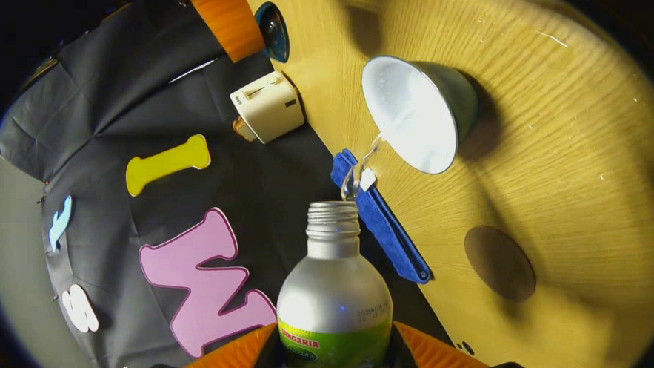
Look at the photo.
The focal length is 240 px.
How far does the spot at (493, 277) sit from the spot at (264, 237)? Answer in cm.
I get 49.0 centimeters.

distance camera the spot at (264, 237)
Answer in cm.
The camera is 54.7 centimeters from the spot at (264, 237).

How far does the spot at (221, 118) sit from the spot at (476, 174)? Answer in cm.
Close to 77.6 centimeters.

How far is the spot at (221, 118) from me, looking through this camera? Answer in cm.
Somewhere near 72.8 centimeters.

How far away does the spot at (476, 174) sit from the point where this was shot? Answer in cm.
17.1 centimeters.

Find the depth of the spot at (438, 188). Answer in cm.
It's 24.7 centimeters away.

